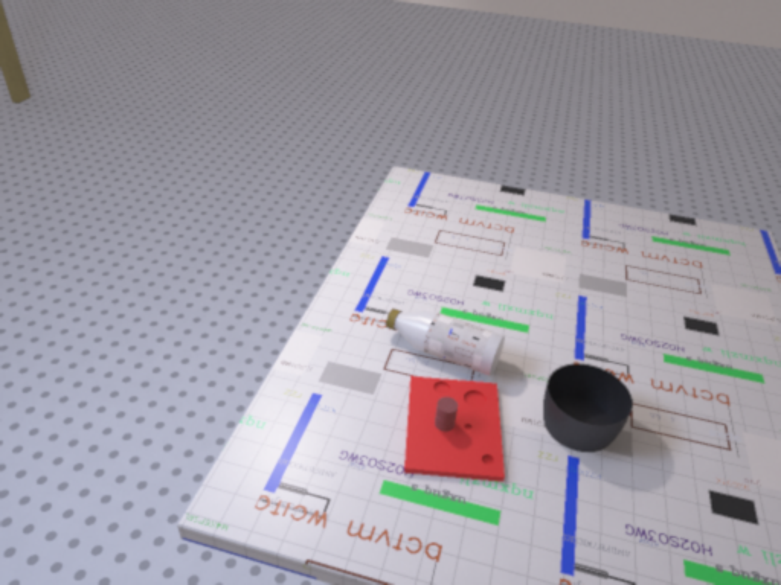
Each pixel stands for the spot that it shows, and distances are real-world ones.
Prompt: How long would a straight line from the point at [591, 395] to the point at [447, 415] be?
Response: Approx. 8.2 inches.

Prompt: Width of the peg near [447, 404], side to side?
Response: Approx. 1.0 inches.

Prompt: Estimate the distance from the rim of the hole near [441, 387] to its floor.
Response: Approx. 0.2 inches.

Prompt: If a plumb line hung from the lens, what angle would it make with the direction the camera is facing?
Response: Approx. 52°.

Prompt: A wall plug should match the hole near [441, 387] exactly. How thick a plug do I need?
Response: Approx. 0.9 inches.

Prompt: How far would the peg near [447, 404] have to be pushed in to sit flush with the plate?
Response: Approx. 1.4 inches.

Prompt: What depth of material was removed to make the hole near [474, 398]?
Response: Approx. 0.2 inches.

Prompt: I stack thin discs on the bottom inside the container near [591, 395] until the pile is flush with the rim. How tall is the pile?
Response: Approx. 2.2 inches.

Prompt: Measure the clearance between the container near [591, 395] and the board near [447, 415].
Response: Approx. 2.1 inches.

